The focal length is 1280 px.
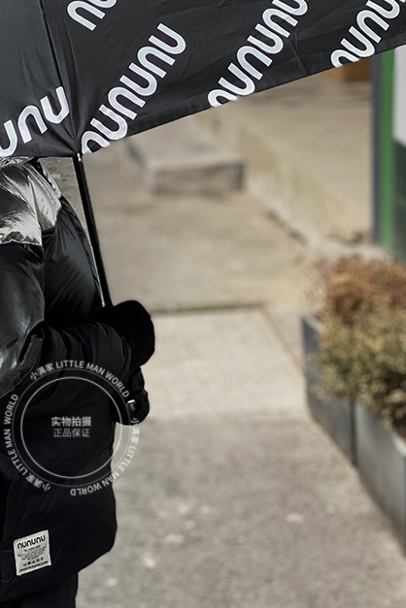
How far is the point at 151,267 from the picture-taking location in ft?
21.1

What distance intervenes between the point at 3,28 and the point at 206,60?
0.27m

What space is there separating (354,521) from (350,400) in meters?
0.38

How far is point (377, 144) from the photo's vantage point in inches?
211

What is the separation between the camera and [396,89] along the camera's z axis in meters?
5.06

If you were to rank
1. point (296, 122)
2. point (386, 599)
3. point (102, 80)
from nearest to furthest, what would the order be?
point (102, 80) → point (386, 599) → point (296, 122)

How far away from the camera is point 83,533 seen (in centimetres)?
211

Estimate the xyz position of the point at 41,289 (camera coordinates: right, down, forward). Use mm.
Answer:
(-248, -22, 1961)

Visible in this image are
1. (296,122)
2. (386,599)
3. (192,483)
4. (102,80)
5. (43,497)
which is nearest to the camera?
(102,80)

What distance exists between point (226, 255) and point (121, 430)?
3.43 metres

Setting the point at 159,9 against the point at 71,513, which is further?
the point at 71,513

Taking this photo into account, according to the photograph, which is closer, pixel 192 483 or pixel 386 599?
pixel 386 599

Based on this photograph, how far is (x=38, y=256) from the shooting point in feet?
6.52

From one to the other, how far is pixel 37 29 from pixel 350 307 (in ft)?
8.32

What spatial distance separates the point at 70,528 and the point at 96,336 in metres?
0.32

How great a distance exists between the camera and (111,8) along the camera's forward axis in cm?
172

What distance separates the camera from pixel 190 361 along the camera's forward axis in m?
5.11

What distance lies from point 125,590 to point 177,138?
228 inches

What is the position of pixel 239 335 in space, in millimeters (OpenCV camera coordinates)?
(153, 131, 5417)

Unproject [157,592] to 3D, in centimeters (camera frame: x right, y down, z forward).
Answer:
(-12, 77, 341)

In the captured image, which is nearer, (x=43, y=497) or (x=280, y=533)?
(x=43, y=497)

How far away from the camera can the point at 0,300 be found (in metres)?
1.90

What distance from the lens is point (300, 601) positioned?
11.0 feet
